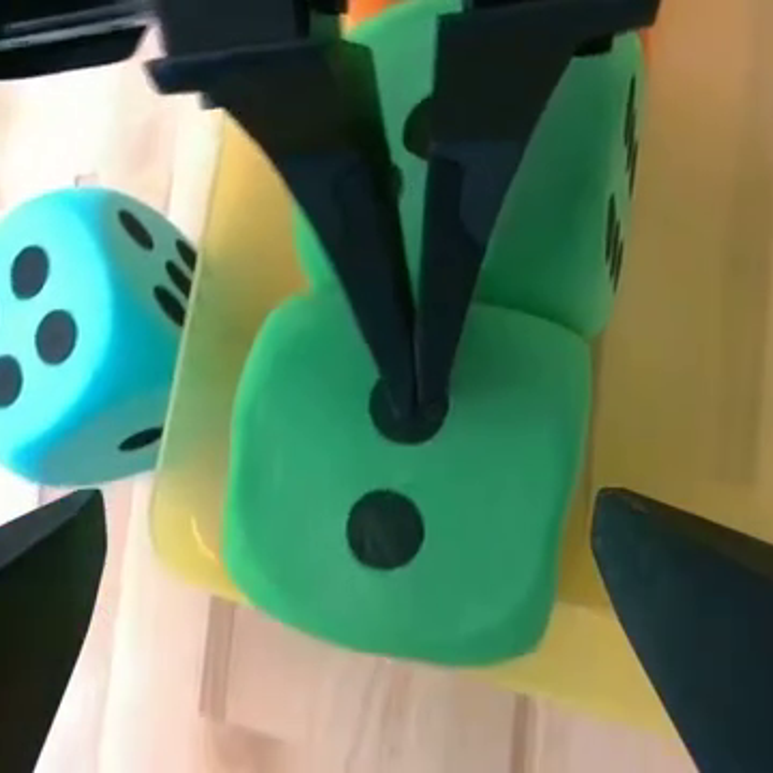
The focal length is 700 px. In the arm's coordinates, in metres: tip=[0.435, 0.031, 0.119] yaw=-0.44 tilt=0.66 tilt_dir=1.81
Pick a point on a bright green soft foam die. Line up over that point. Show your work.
Bright green soft foam die: pixel (391, 537)
Spot straight below the gripper: (423, 509)
Error right in the picture ≈ -0.007 m
Error up in the picture ≈ -0.007 m
Picture right, in the arm's axes = (cos(yaw), sin(yaw)) = (cos(-0.44), sin(-0.44)) = (0.905, -0.426)
Picture up, in the arm's axes = (-sin(yaw), cos(yaw)) = (0.426, 0.905)
Move = error right × picture right + error up × picture up = -0.007 × (0.905, -0.426) + (-0.007) × (0.426, 0.905) = (-0.009, -0.003) m
New position = tip + move = (0.435, 0.031) + (-0.009, -0.003) = (0.426, 0.028) m
Length of the move = √((-0.009)² + (-0.003)²) = 0.009 m
Lined up before the move (within 0.02 m)? 0.009 < 0.02, so yes
